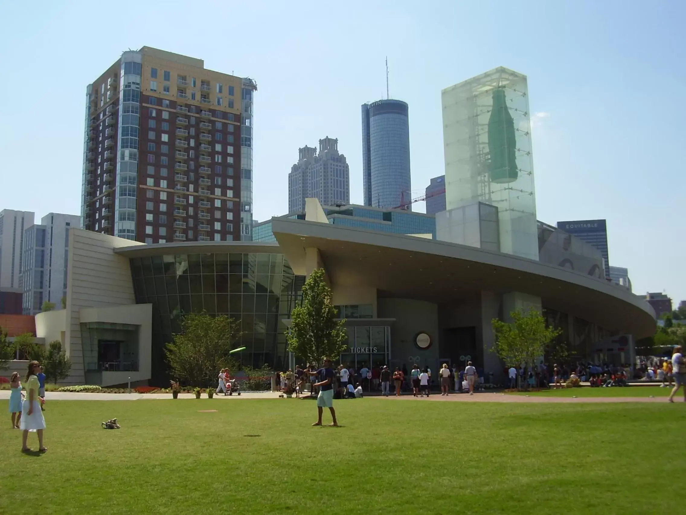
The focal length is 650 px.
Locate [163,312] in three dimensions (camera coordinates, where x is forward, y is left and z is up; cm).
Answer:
(5634, 1550, -472)

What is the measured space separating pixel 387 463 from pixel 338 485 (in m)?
1.41

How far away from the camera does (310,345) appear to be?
3038cm

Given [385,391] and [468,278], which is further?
[468,278]

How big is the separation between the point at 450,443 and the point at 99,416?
39.2 feet

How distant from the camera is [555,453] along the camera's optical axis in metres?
9.82

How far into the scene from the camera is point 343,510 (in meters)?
7.18

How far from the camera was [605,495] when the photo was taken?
293 inches

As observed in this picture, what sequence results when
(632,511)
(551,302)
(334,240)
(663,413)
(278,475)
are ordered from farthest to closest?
(551,302)
(334,240)
(663,413)
(278,475)
(632,511)

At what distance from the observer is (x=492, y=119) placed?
185 feet

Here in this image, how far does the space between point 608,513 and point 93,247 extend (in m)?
51.8

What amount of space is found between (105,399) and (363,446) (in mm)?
22568

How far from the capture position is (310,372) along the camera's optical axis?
16016 millimetres

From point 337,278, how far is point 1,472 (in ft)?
132

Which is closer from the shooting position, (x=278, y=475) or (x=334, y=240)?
(x=278, y=475)

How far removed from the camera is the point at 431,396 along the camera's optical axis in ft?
98.3

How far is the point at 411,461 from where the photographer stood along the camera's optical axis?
9461mm

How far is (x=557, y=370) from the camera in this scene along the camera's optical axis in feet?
138

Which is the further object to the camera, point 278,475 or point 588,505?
point 278,475

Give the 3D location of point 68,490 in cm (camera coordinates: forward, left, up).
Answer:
(804, 337, -286)

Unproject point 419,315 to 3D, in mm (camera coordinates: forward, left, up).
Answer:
(53531, -6243, -4759)

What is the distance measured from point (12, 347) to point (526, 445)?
51.3 m

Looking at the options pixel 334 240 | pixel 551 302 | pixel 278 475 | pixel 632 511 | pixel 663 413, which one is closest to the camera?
pixel 632 511
